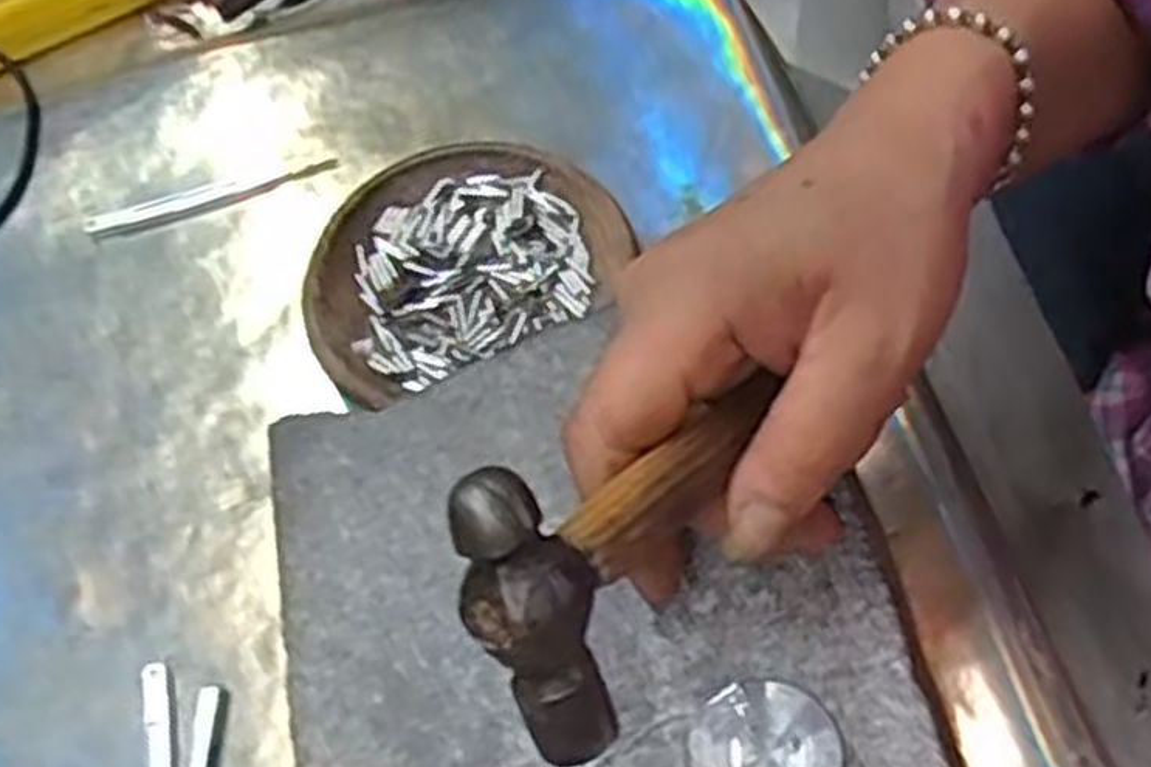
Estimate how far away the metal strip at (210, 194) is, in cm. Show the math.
Edges: (86, 234), (340, 163)
True span: about 9.9 cm
Apparent span = sqrt((340 - 86)^2 + (234 - 163)^2) = 264 px
Focal length: about 1200 px
Depth = focal length * true span / apparent span = 1200 * 9.9 / 264 = 45.0 cm
